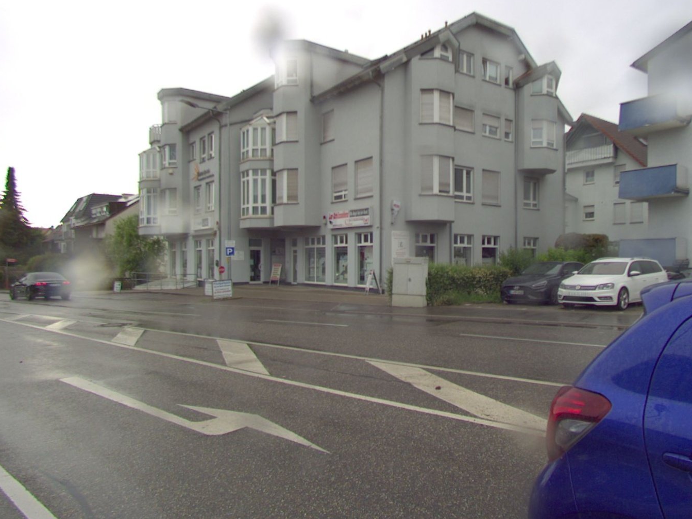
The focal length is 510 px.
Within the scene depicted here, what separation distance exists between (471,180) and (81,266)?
37222 millimetres

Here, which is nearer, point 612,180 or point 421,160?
point 421,160

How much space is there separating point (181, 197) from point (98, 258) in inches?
806

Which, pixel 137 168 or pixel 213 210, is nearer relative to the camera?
pixel 213 210

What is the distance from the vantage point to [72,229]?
76.2 meters

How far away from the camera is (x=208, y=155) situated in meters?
30.8

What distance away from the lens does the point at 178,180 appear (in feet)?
110

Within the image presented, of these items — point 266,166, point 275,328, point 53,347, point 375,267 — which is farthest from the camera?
point 266,166

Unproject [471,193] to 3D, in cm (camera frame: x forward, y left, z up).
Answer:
(2512, -622, 319)

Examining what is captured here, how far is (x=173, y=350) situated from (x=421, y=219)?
1453cm

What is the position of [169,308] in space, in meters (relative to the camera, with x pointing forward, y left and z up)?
(20.32, 6.78, -1.84)

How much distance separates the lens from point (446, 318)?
1343cm

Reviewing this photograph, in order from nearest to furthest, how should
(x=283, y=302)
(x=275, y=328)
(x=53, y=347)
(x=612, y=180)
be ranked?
(x=53, y=347) → (x=275, y=328) → (x=283, y=302) → (x=612, y=180)

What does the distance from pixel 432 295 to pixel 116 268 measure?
137ft

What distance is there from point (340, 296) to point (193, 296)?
7.99 metres

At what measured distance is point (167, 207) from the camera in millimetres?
33651

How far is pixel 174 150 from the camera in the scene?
1393 inches

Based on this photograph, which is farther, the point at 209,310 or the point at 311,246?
the point at 311,246

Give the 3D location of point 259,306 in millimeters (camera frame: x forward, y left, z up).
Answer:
(19270, 3188, -1706)

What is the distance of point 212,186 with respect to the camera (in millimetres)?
30708

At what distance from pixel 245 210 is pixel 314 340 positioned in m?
18.9

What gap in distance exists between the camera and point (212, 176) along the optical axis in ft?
99.0

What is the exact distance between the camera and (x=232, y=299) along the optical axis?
74.4 ft
